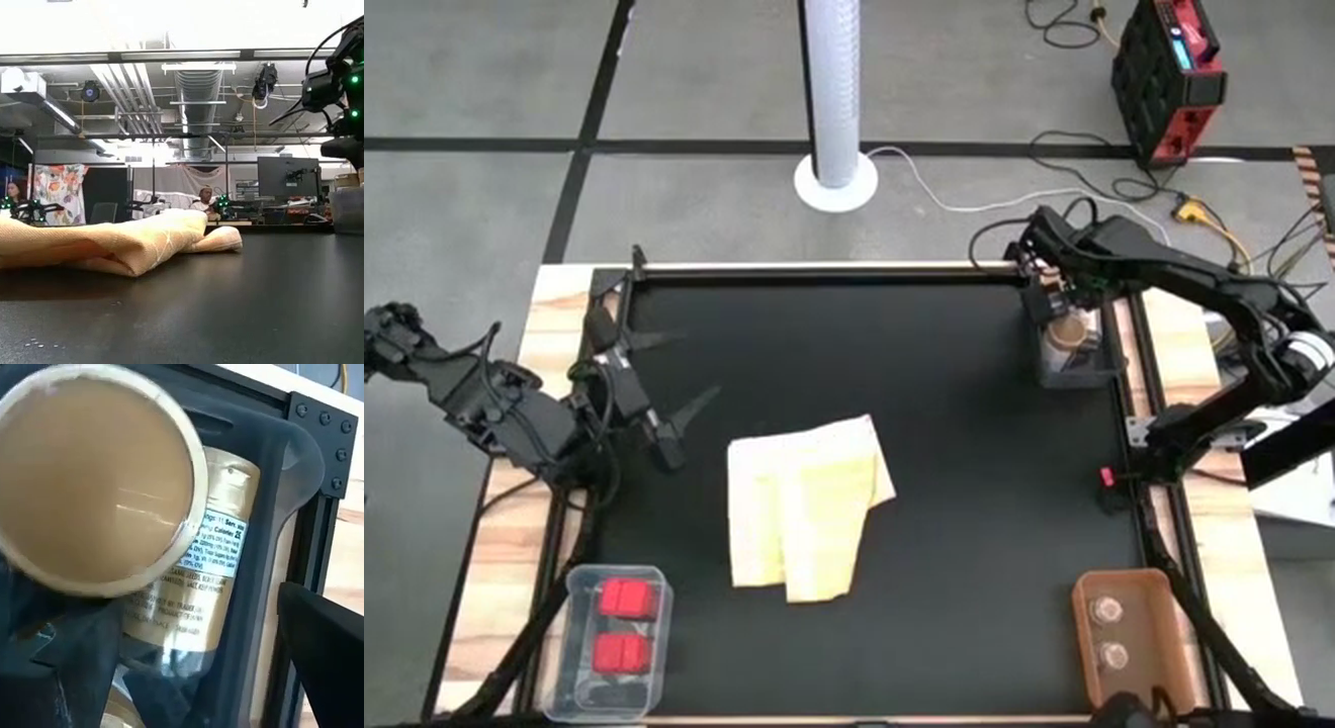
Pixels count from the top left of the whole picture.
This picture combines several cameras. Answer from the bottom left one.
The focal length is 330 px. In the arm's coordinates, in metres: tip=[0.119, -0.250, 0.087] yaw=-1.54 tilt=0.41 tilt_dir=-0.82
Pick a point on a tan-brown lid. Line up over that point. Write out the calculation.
Tan-brown lid: pixel (90, 492)
Where the gripper would land: (141, 558)
Gap right in the picture ~ -0.038 m
Gap up in the picture ~ 0.033 m
Picture right, in the arm's axes = (cos(yaw), sin(yaw)) = (cos(-1.54), sin(-1.54)) = (0.031, -1.000)
Picture up, in the arm's axes = (-sin(yaw), cos(yaw)) = (1.000, 0.031)
Move = gap right * picture right + gap up * picture up = -0.038 * (0.031, -1.000) + 0.033 * (1.000, 0.031) = (0.032, 0.039) m
New position = tip + move = (0.119, -0.250) + (0.032, 0.039) = (0.151, -0.211) m
Length of the move = sqrt(0.032**2 + 0.039**2) = 0.050 m
Lined up already (within 0.02 m)? 0.050 >= 0.02, so no
